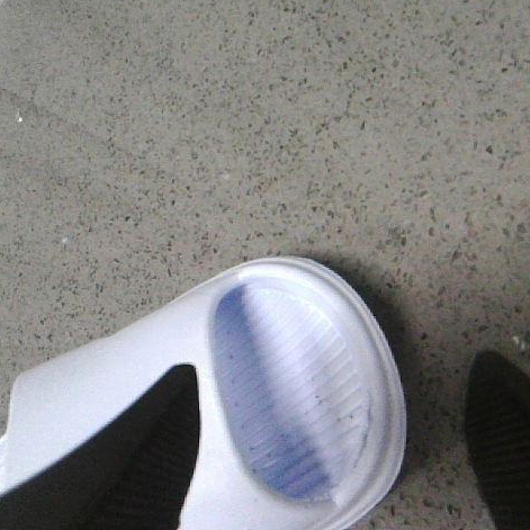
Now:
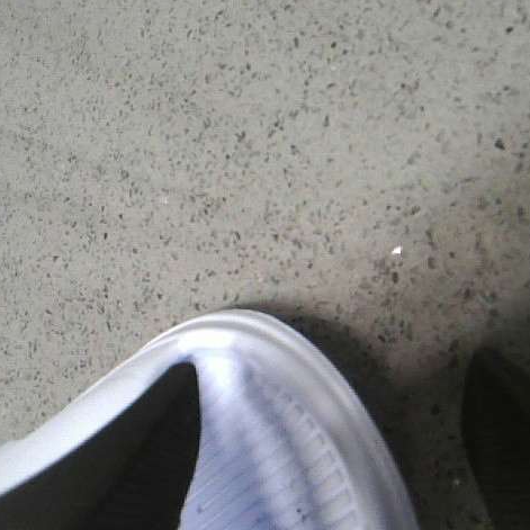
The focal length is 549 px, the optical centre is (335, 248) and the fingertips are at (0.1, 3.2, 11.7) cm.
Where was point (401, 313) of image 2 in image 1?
[405, 267]
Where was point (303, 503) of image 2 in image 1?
[321, 392]
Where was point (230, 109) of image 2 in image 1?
[287, 111]
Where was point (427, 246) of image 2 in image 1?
[429, 220]
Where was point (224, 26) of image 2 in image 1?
[288, 48]
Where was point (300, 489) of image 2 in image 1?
[320, 382]
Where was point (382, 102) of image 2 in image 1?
[406, 114]
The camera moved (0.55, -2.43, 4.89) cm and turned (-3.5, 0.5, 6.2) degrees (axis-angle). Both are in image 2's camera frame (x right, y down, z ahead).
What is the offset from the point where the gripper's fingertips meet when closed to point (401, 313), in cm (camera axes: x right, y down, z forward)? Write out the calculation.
Match in image 1: (405, 267)
Lens distortion: small
With the camera's turn undone = (405, 267) rotated by (3.5, -0.5, -6.2) degrees = (400, 226)
Disparity in y = 226 - 313 = -87 px
Pixels from centre = 226 - 248 = -22 px
Depth = (focal length · move down - pixels from centre · move ahead) / disparity = (549 · (-2.43) - (-22) · 4.89) / (-87) = (-1334.07 - (-107.58)) / (-87) = -1226.49 / (-87) = 14.1 cm
Right of the camera = (x - centre x) · depth / focal length = (401 - 335) · 14.1 / 549 = 1.7 cm
Down from the camera = (y - centre y) · depth / focal length = (313 - 248) · 14.1 / 549 = 1.7 cm
From the fingertips = (right, down, depth) - fingertips = (1.7, 1.7, 14.1) - (0.1, 3.2, 11.7) = (1.6, -1.5, 2.4) cm
Would closing now pinch that exact spot? no
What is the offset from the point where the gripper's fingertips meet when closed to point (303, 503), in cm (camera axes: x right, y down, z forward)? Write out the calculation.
Match in image 1: (321, 392)
Lens distortion: small
With the camera's turn undone = (321, 392) rotated by (3.5, -0.5, -6.2) degrees = (330, 358)
Disparity in y = 358 - 503 = -145 px
Pixels from centre = 358 - 248 = 110 px
Depth = (focal length · move down - pixels from centre · move ahead) / disparity = (549 · (-2.43) - 110 · 4.89) / (-145) = (-1334.07 - 537.9) / (-145) = -1871.97 / (-145) = 12.9 cm
Right of the camera = (x - centre x) · depth / focal length = (303 - 335) · 12.9 / 549 = -0.8 cm
Down from the camera = (y - centre y) · depth / focal length = (503 - 248) · 12.9 / 549 = 6.0 cm
From the fingertips = (right, down, depth) - fingertips = (-0.8, 6.0, 12.9) - (0.1, 3.2, 11.7) = (-0.9, 2.8, 1.2) cm
Would closing now pinch that exact spot? no
